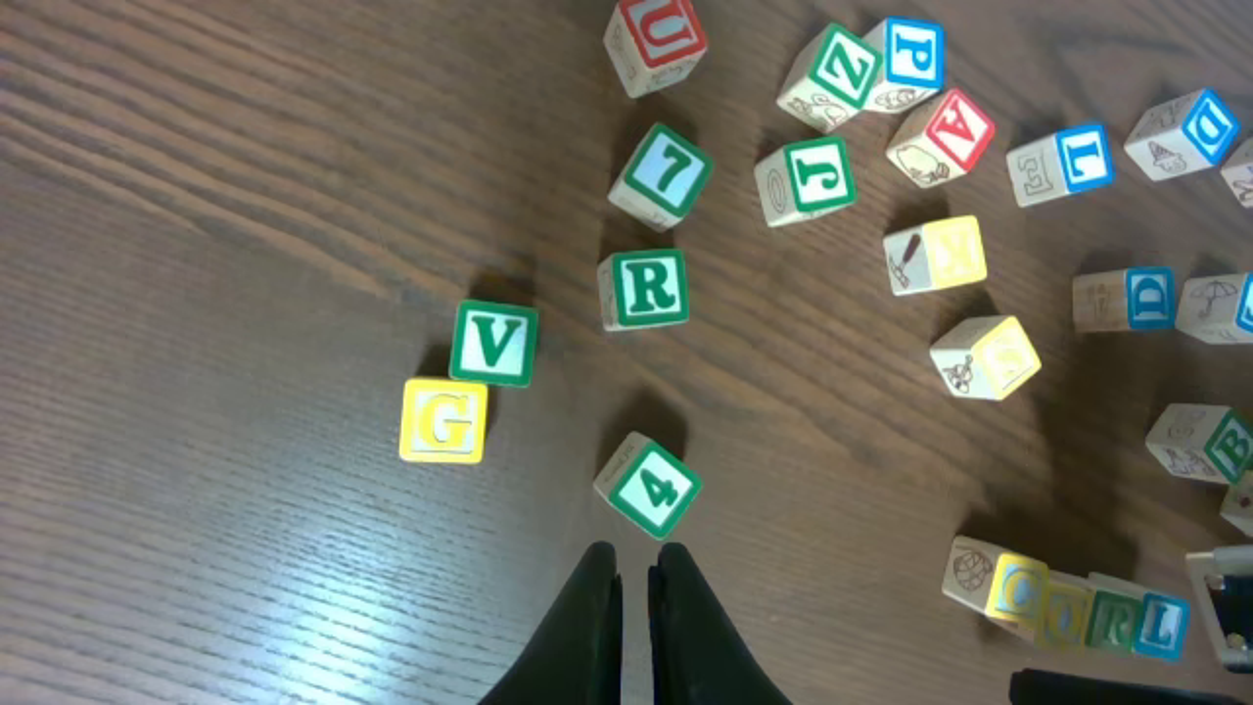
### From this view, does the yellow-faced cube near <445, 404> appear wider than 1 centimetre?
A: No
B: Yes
B: Yes

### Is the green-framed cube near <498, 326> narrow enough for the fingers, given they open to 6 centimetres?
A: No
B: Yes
B: Yes

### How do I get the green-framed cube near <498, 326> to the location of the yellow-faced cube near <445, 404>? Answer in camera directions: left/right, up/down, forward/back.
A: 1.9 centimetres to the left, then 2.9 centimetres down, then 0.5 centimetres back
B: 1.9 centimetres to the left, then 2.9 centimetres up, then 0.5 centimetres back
A: 1.9 centimetres to the left, then 2.9 centimetres down, then 0.5 centimetres back

